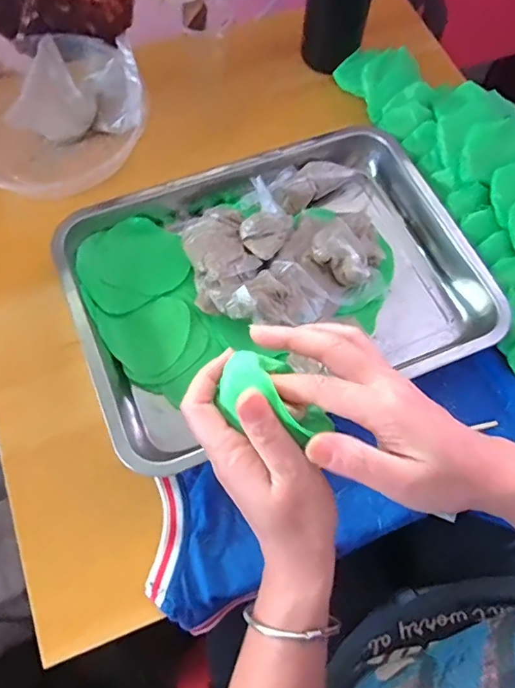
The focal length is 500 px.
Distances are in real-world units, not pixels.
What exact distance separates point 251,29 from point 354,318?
390 millimetres

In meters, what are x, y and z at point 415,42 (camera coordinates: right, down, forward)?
(0.210, -0.401, 0.677)

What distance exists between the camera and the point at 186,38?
0.591 meters

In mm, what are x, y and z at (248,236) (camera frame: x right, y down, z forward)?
(-8, -99, 467)

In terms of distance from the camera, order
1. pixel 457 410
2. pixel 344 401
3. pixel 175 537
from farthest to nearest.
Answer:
pixel 457 410, pixel 175 537, pixel 344 401

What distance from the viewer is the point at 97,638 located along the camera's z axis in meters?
0.379

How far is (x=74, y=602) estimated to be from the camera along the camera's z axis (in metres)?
0.389

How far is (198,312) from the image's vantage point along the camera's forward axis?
0.455m

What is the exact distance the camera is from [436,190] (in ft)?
1.653

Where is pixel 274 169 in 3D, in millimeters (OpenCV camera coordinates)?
(17, -179, 519)

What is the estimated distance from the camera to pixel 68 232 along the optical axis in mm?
460

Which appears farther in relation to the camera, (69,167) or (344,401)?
(69,167)

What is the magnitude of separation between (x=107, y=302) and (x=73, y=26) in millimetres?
366

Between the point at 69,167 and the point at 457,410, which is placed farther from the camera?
the point at 69,167

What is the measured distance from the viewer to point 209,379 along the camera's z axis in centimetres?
28.2

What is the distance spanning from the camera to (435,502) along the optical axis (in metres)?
0.261

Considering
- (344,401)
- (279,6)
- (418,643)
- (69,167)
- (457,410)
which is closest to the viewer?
(344,401)

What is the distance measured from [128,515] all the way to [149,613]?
79 mm

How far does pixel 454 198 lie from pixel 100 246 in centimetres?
34.9

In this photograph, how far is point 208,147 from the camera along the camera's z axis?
601mm

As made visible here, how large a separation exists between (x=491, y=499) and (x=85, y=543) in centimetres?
31.6

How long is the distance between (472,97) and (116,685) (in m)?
0.784

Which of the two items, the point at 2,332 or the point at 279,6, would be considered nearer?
the point at 2,332
